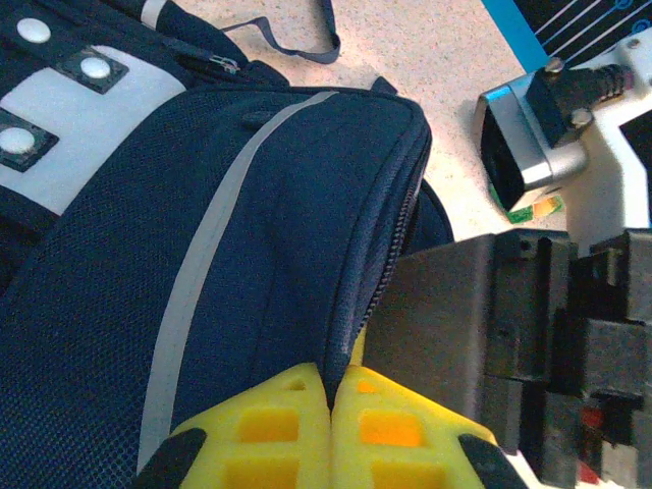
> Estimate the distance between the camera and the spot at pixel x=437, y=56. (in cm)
I'd say 44.4 cm.
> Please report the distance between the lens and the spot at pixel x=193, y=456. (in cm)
Close to 5.7 cm.
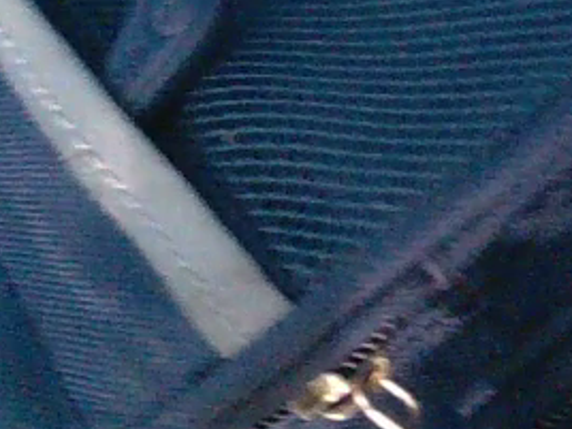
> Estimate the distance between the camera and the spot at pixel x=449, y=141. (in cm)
I'd say 9.0 cm.
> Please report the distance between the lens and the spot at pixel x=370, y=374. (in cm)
Close to 8.8 cm.
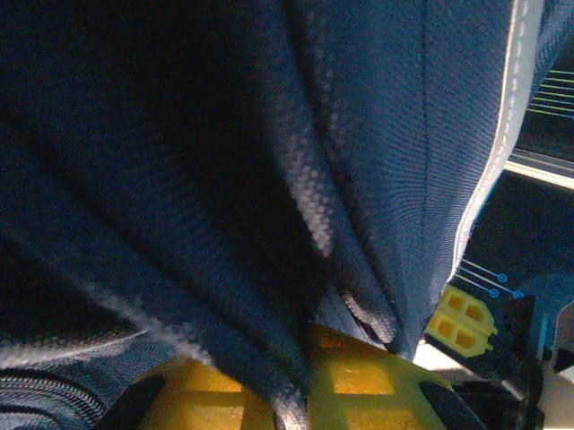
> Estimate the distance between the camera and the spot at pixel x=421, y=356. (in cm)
I'd say 20.3 cm.
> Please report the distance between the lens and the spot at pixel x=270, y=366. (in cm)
Close to 6.8 cm.
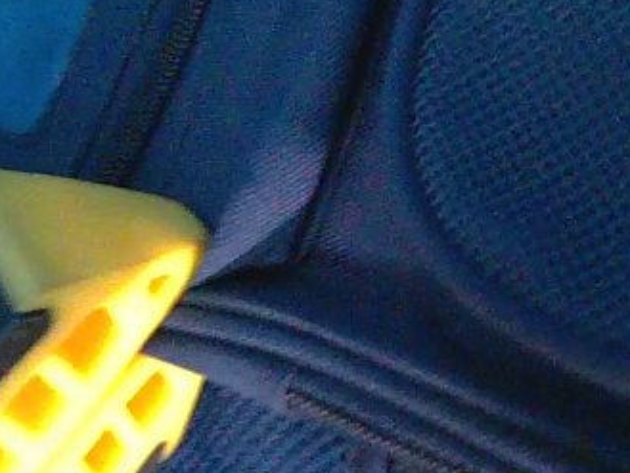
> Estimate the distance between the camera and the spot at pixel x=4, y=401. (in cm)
I'd say 10.5 cm.
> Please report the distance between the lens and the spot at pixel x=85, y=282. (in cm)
Close to 10.9 cm.
